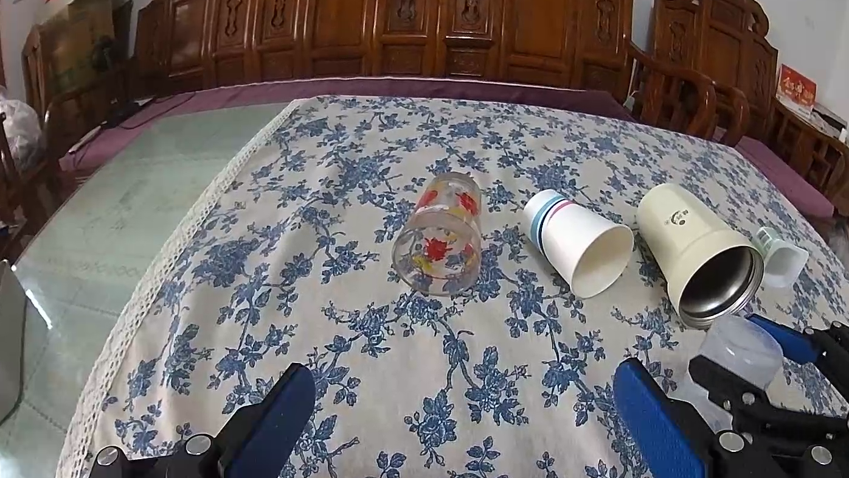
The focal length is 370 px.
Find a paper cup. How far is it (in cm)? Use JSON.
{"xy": [589, 250], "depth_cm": 26.7}
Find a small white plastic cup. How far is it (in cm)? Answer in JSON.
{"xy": [785, 261], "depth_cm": 31.8}
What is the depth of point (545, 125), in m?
0.595
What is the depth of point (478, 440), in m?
0.208
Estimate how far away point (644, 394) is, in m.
0.091
